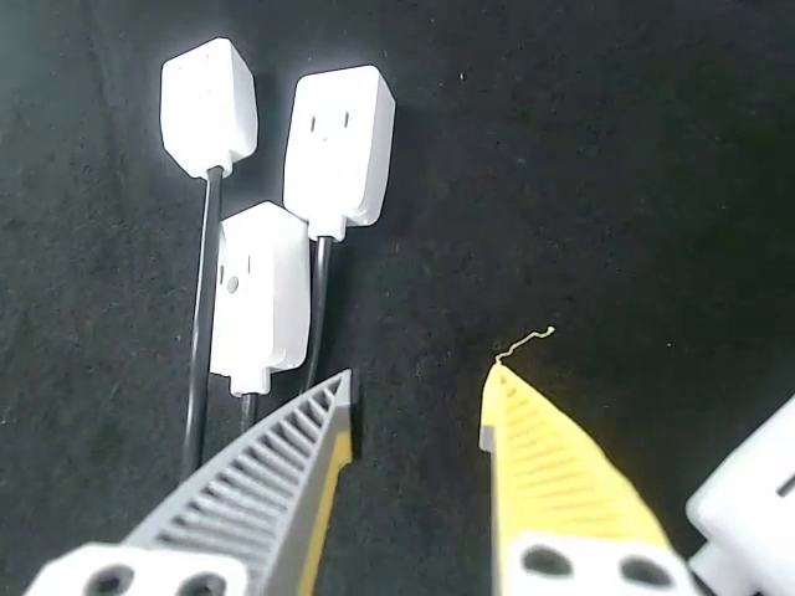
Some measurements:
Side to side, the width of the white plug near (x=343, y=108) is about 32 millimetres.
